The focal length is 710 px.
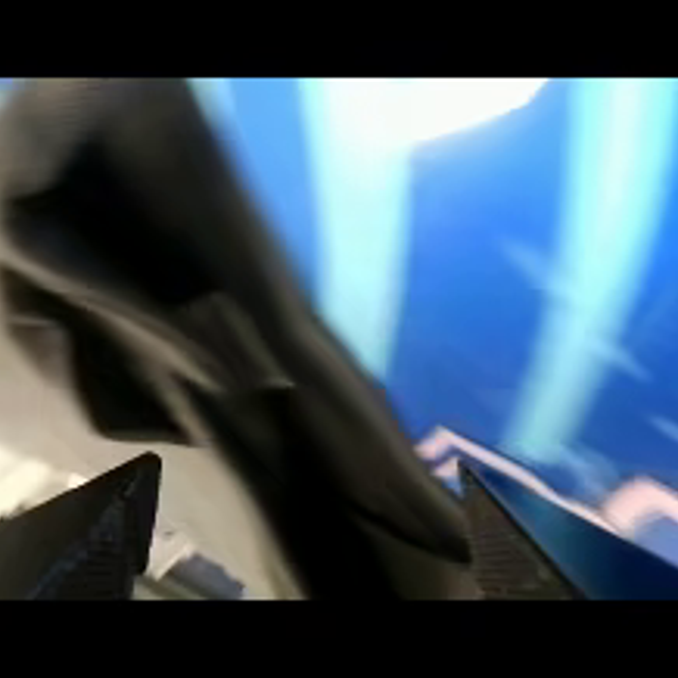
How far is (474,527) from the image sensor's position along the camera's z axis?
15.7cm

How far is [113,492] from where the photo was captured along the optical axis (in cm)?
13.4

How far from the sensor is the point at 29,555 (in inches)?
4.12

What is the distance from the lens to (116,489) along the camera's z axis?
0.446 feet

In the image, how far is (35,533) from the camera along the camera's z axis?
0.113 m

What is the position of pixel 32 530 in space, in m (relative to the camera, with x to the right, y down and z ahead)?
(-0.051, 0.032, 0.114)

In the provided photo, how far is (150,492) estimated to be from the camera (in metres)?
0.154

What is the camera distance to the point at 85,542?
11.9 centimetres

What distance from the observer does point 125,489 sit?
0.138 m

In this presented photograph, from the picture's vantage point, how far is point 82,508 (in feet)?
0.411

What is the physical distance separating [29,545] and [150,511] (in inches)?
1.88

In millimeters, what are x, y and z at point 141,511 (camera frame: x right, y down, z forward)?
(-42, 37, 147)

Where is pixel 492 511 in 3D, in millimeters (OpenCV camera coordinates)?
(31, 35, 145)
